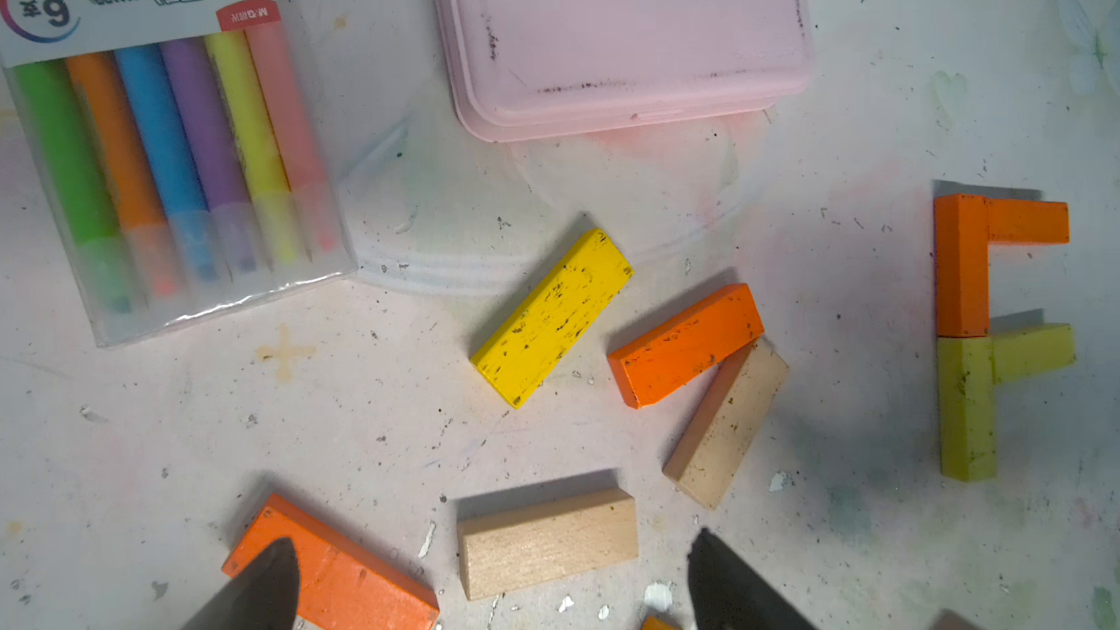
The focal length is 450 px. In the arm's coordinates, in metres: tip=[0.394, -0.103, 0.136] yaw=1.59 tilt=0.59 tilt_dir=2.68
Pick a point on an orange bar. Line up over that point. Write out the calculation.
Orange bar: at (958, 212)
Going straight down, the gripper lands at: (416, 415)
Gap right in the image: about 0.352 m
Gap up in the image: about 0.105 m
Image right, in the arm's axes = (cos(yaw), sin(yaw)) = (cos(1.59), sin(1.59)) = (-0.019, 1.000)
Image up, in the arm's axes = (-sin(yaw), cos(yaw)) = (-1.000, -0.019)
Move = gap right * image right + gap up * image up = 0.352 * (-0.019, 1.000) + 0.105 * (-1.000, -0.019) = (-0.112, 0.350) m
Goal = tip + move = (0.394, -0.103) + (-0.112, 0.350) = (0.282, 0.247) m
Length of the move = sqrt((-0.112)^2 + 0.350^2) = 0.367 m
Already lined up (within 0.02 m)? 0.367 >= 0.02, so no
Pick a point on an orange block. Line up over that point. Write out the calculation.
Orange block: at (361, 598)
Going straight down, the gripper lands at: (416, 415)
Gap right in the image: about -0.023 m
Gap up in the image: about -0.068 m
Image right, in the arm's axes = (cos(yaw), sin(yaw)) = (cos(1.59), sin(1.59)) = (-0.019, 1.000)
Image up, in the arm's axes = (-sin(yaw), cos(yaw)) = (-1.000, -0.019)
Move = gap right * image right + gap up * image up = -0.023 * (-0.019, 1.000) + (-0.068) * (-1.000, -0.019) = (0.068, -0.022) m
Goal = tip + move = (0.394, -0.103) + (0.068, -0.022) = (0.462, -0.125) m
Length of the move = sqrt(0.068^2 + (-0.022)^2) = 0.071 m
Already lined up (within 0.02 m)? 0.071 >= 0.02, so no
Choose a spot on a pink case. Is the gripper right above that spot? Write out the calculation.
Pink case: at (615, 19)
Going straight down, the gripper lands at: (416, 415)
Gap right in the image: about 0.087 m
Gap up in the image: about 0.172 m
Image right, in the arm's axes = (cos(yaw), sin(yaw)) = (cos(1.59), sin(1.59)) = (-0.019, 1.000)
Image up, in the arm's axes = (-sin(yaw), cos(yaw)) = (-1.000, -0.019)
Move = gap right * image right + gap up * image up = 0.087 * (-0.019, 1.000) + 0.172 * (-1.000, -0.019) = (-0.174, 0.084) m
Goal = tip + move = (0.394, -0.103) + (-0.174, 0.084) = (0.220, -0.019) m
Length of the move = sqrt((-0.174)^2 + 0.084^2) = 0.193 m
Lined up (within 0.02 m)? 0.193 >= 0.02, so no
